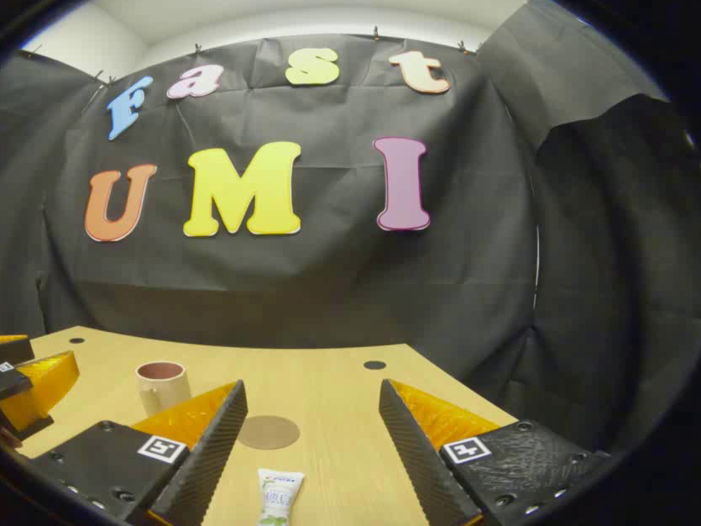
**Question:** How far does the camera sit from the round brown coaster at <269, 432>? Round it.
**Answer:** ~0.29 meters

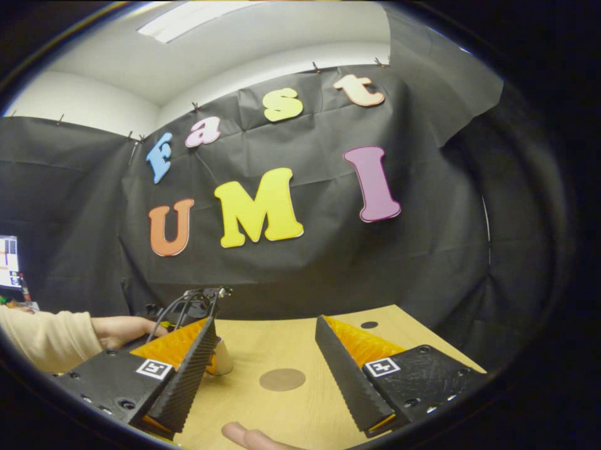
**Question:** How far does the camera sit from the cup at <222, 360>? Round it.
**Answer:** ~0.30 meters

